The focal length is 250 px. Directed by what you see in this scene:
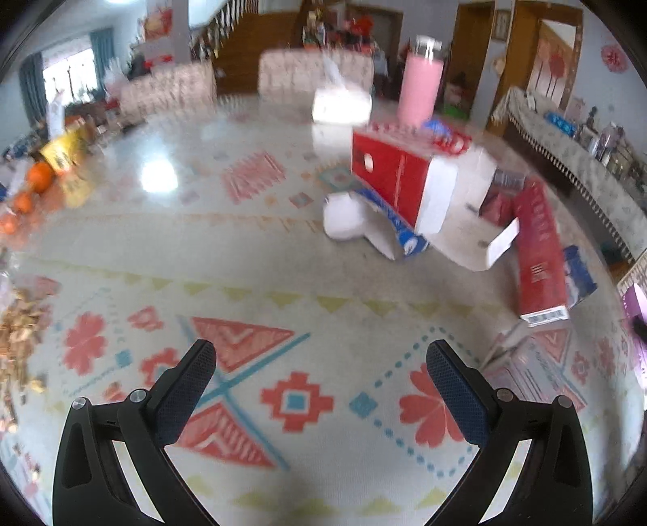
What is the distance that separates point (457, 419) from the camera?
0.07 metres

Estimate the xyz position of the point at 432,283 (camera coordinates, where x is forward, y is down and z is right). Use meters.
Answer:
(0.166, 0.010, 0.079)

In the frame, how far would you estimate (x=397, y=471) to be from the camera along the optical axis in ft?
0.30

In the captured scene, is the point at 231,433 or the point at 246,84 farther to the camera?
the point at 246,84

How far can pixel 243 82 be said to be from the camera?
91.10 inches

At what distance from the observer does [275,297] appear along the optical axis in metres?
0.15

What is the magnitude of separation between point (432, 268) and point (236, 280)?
0.14 meters

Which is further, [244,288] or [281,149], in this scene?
[281,149]

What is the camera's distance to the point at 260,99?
1.546ft

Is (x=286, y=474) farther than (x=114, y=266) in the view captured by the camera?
No

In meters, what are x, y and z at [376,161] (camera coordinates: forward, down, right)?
(0.149, -0.070, 0.035)

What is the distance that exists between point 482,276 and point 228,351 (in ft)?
0.64

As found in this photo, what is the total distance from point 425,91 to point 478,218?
329mm

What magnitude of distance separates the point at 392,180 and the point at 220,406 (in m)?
0.16

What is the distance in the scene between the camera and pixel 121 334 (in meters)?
0.12

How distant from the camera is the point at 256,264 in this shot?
0.550 feet

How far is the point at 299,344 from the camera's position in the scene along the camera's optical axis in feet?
0.44
